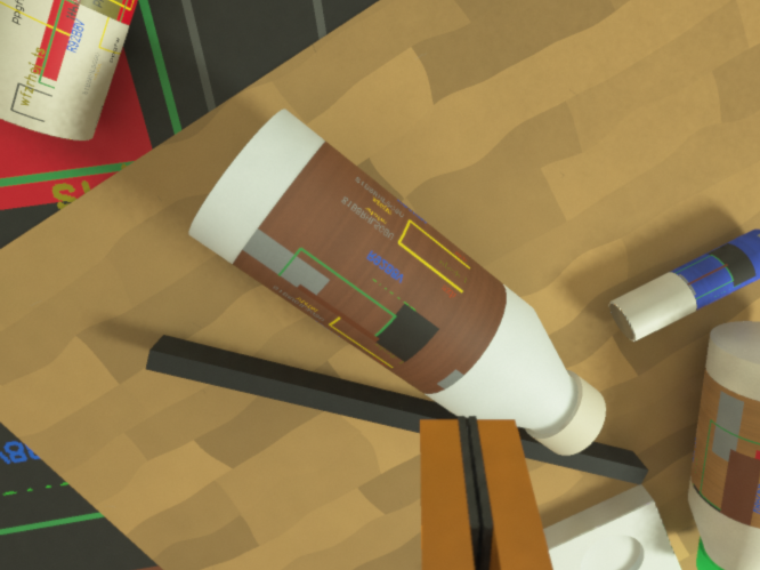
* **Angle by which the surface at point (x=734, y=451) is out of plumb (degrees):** 29 degrees
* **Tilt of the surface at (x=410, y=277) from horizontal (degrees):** 25 degrees
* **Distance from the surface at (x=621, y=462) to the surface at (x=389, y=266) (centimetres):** 15.4 centimetres
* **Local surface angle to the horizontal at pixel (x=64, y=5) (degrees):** 30 degrees
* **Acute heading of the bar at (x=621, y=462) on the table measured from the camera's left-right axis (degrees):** 18 degrees
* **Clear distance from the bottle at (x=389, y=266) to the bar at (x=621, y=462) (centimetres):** 1.0 centimetres
